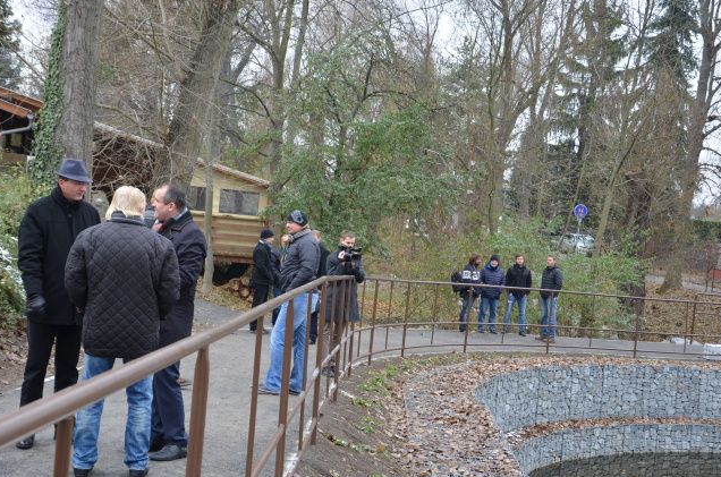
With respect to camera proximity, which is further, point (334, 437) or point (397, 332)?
point (397, 332)

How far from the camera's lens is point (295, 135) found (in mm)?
19760

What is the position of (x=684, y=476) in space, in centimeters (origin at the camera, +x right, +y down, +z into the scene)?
(624, 459, 1622)

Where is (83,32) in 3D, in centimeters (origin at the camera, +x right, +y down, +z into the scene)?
(-378, -282, 1141)

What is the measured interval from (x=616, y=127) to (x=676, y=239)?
578 cm

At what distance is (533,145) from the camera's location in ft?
90.7

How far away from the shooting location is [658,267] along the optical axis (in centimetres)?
3393

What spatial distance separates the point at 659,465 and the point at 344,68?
10562 mm

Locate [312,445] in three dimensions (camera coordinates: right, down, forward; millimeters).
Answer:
(-387, 1664, 6708)

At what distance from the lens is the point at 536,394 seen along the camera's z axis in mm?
15838

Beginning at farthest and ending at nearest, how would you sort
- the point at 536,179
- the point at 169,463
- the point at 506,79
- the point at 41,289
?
1. the point at 536,179
2. the point at 506,79
3. the point at 41,289
4. the point at 169,463

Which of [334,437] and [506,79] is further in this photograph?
[506,79]

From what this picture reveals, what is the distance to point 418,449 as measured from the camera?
8.88m

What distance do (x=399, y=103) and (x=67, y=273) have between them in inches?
623

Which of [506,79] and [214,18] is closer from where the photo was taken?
[214,18]

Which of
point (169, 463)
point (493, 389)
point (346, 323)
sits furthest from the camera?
point (493, 389)

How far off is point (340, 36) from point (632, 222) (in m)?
12.6

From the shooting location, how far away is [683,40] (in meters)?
33.2

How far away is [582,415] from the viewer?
55.1 feet

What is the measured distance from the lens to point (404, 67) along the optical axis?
21.2m

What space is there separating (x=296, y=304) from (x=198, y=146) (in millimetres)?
10762

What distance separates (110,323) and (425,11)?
24916 mm

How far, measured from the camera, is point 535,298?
20934 mm
